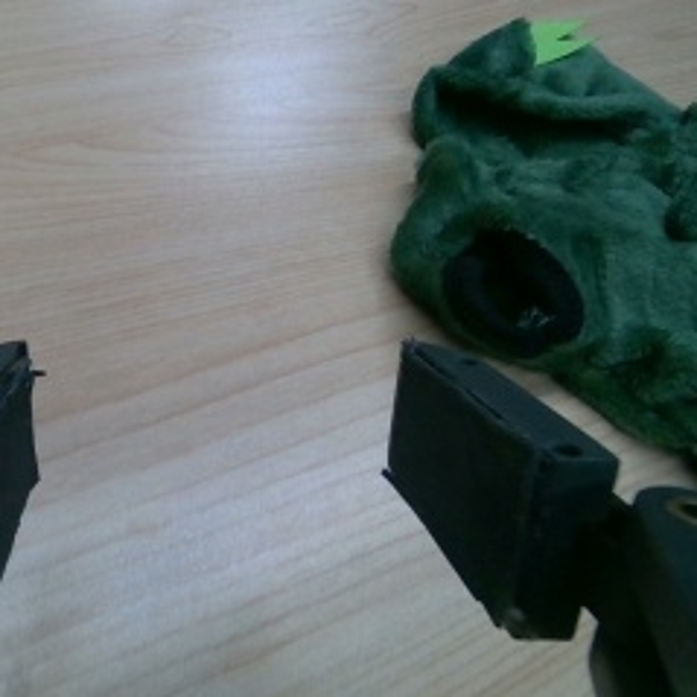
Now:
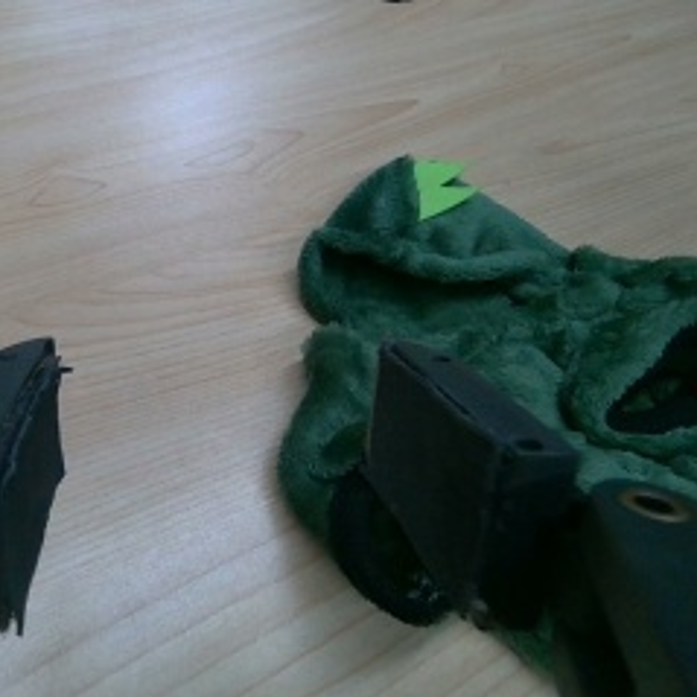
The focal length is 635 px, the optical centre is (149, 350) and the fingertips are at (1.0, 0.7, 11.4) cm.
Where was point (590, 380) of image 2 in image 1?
out of view
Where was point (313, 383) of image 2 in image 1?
[425, 187]
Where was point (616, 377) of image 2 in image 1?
out of view
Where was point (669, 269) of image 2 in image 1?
out of view
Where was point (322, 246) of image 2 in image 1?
[437, 82]
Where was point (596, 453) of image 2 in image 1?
out of view
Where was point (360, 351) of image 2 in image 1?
[471, 161]
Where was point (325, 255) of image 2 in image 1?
[440, 91]
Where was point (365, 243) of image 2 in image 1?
[481, 78]
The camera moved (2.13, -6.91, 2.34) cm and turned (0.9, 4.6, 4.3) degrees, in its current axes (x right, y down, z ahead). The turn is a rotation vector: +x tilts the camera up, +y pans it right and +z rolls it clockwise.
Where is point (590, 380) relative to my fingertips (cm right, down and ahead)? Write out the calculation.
In image 1: out of view, so can't triangulate
Depth: about 19.5 cm
Right of the camera: about 13.7 cm
Down from the camera: about 0.9 cm
From the fingertips = (right, down, depth) - fingertips = (13.7, 0.9, 19.5) - (1.0, 0.7, 11.4) = (12.7, 0.2, 8.1) cm
Between the fingers? no
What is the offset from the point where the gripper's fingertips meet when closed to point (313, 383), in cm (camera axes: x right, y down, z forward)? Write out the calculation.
In image 1: (425, 187)
Lens distortion: small
With the camera's turn undone = (425, 187) rotated by (-0.9, -4.6, -4.3) degrees = (353, 185)
Parallax in y = 185 - 383 = -198 px
Pixels from centre = 185 - 350 = -165 px
Depth = (focal length * move down - pixels from centre * move ahead) / parallax = (635 * (-6.91) - (-165) * 2.34) / (-198) = (-4387.85 - (-386.1)) / (-198) = -4001.75 / (-198) = 20.2 cm
Right of the camera = (x - centre x) * depth / focal length = (313 - 149) * 20.2 / 635 = 5.2 cm
Down from the camera = (y - centre y) * depth / focal length = (383 - 350) * 20.2 / 635 = 1.0 cm
From the fingertips = (right, down, depth) - fingertips = (5.2, 1.0, 20.2) - (1.0, 0.7, 11.4) = (4.2, 0.3, 8.8) cm
Between the fingers? no
